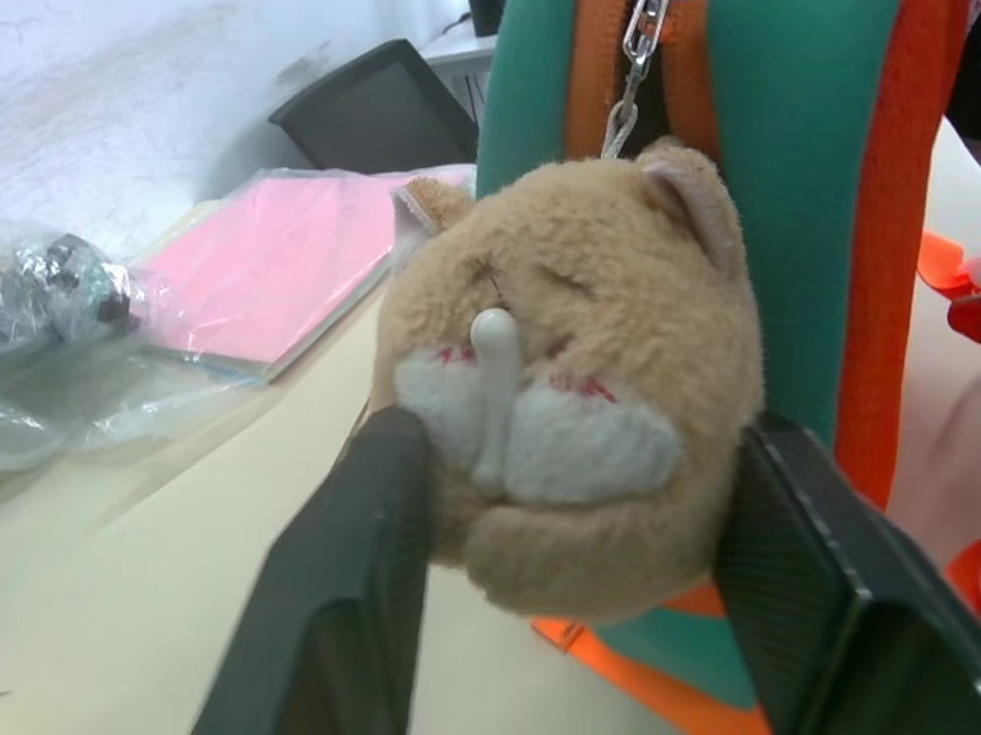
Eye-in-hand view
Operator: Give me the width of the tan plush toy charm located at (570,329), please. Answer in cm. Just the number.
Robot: 4.9
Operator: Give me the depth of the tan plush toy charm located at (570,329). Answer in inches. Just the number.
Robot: 3.2
